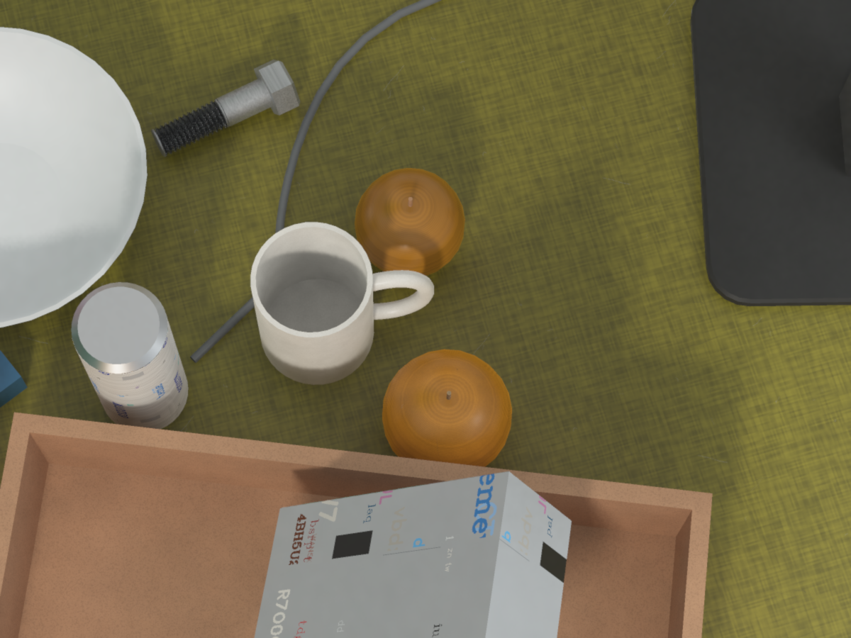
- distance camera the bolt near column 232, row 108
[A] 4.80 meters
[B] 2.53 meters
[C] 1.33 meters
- [C] 1.33 meters
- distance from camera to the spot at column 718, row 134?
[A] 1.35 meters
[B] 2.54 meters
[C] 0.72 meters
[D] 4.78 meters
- [A] 1.35 meters
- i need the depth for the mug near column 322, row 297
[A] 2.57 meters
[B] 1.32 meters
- [B] 1.32 meters
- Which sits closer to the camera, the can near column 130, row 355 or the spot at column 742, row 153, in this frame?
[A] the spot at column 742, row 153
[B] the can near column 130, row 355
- [B] the can near column 130, row 355
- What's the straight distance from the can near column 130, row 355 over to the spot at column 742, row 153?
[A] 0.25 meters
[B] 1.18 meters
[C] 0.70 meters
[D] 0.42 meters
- [D] 0.42 meters
